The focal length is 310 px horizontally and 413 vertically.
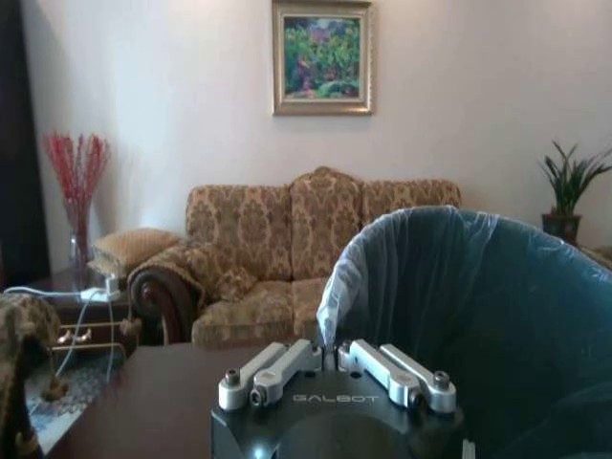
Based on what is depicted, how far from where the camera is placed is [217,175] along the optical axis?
251.0cm

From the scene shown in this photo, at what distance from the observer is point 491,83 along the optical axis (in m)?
2.588

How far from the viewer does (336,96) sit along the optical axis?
251.4 centimetres

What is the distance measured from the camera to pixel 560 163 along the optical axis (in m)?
2.690

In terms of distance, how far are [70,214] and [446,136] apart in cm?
294.9

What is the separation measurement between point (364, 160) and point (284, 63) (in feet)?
2.840

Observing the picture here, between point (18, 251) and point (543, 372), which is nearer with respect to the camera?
point (543, 372)

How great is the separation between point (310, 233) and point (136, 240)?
1193 millimetres

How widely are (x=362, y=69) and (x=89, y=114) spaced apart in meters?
2.161

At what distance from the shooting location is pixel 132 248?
202.0 cm

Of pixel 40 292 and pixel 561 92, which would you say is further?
pixel 561 92

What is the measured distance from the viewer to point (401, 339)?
25.1 cm

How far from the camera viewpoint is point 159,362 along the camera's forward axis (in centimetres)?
115.2

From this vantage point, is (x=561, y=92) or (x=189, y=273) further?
(x=561, y=92)

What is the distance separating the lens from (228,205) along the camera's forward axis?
222.9cm

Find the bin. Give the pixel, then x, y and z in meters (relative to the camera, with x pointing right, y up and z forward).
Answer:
[478,315], at (0.134, -0.049, 0.243)

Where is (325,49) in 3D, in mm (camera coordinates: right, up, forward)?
(130, 1086, 2457)

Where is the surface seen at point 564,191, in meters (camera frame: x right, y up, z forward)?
(2.054, 0.241, 2.474)
